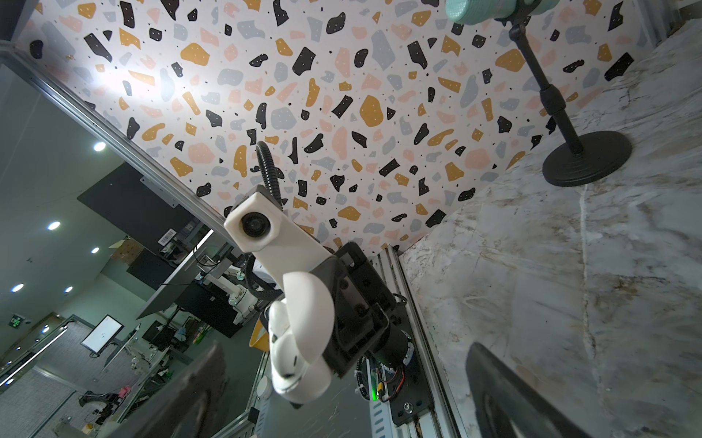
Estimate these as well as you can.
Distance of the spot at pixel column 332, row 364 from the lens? The spot at pixel column 332, row 364 sits about 11.7 cm away.
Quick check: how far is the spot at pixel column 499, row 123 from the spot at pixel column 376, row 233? ~40.4 cm
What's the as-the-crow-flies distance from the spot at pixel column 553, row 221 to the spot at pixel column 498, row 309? It's about 16.9 cm.
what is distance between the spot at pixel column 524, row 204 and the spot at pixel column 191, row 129 The distance is about 76.3 cm.
